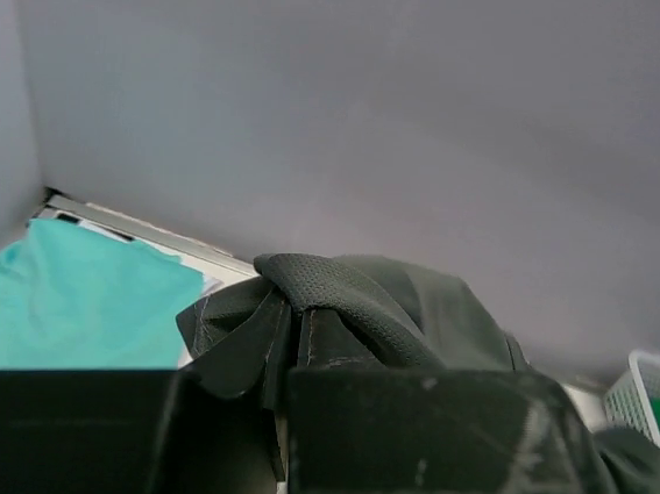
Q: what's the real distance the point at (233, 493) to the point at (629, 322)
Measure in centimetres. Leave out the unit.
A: 79.3
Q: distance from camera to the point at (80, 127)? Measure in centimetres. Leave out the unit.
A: 57.5
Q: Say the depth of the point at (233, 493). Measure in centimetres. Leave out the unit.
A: 6.4
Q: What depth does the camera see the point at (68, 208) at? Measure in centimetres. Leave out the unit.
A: 65.4
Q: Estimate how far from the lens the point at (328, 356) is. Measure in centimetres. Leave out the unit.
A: 8.7
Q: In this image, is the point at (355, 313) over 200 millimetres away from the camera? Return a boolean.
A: false
